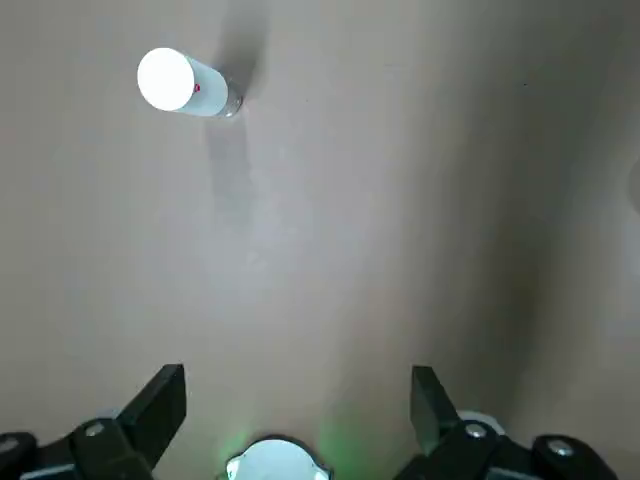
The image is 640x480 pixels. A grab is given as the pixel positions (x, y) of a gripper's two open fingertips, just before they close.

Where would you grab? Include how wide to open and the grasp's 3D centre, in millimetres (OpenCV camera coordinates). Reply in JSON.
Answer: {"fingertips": [[171, 120], [187, 45]], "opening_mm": 79, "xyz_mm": [-154, -175, 416]}

